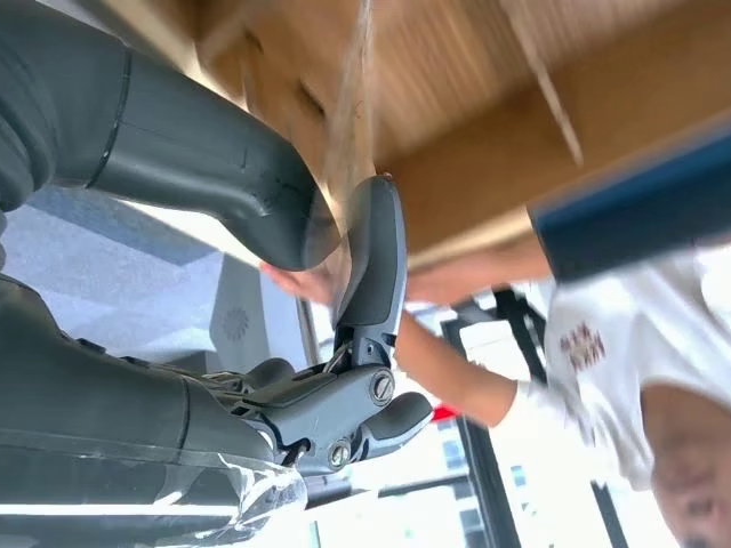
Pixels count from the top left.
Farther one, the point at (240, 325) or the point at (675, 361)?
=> The point at (240, 325) is farther.
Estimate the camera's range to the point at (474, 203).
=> That's 221 millimetres.
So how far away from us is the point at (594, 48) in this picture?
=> Its depth is about 218 millimetres.
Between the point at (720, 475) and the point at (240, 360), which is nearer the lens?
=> The nearer one is the point at (720, 475).
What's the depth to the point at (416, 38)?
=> Somewhere near 214 millimetres.
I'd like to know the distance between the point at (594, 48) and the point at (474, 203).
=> Close to 84 millimetres.
